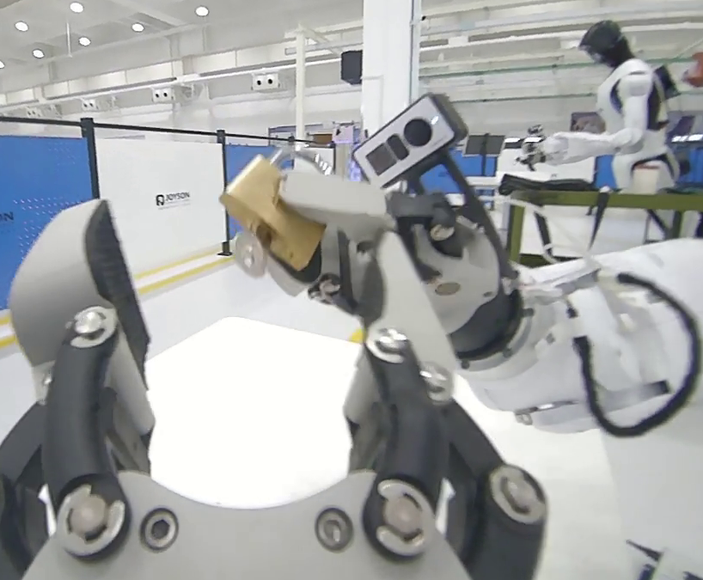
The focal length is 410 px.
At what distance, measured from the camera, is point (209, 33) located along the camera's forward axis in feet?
20.02

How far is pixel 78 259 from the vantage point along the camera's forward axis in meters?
0.10

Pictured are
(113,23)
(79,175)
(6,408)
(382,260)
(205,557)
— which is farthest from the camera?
(113,23)

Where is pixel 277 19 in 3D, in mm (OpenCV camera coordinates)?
(-1094, -4275, 5943)

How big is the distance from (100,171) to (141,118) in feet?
16.68

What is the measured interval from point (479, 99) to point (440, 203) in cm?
696.8

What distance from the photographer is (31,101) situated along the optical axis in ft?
19.38

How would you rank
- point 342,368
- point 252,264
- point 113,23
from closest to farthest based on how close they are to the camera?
point 252,264 < point 342,368 < point 113,23

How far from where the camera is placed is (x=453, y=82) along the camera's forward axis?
622.0cm

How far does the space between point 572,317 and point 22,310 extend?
0.30 m

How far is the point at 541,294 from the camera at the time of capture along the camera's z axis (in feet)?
0.93

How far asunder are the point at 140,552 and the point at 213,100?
24.452 feet

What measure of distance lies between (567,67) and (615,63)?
4.69 m

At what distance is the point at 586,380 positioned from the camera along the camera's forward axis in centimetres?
29.6

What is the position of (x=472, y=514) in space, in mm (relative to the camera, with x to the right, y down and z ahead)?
(24, 45, 93)

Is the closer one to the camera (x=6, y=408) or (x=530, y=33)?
(x=6, y=408)

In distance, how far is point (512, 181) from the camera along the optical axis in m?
2.26

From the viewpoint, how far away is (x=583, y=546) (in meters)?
0.39

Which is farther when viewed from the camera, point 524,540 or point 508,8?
point 508,8

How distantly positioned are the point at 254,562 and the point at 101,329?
6.0 cm

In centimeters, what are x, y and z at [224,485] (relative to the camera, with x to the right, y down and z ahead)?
(-12.2, 19.0, 40.2)

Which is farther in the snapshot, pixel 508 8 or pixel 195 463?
pixel 508 8

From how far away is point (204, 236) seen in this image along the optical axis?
3471 millimetres
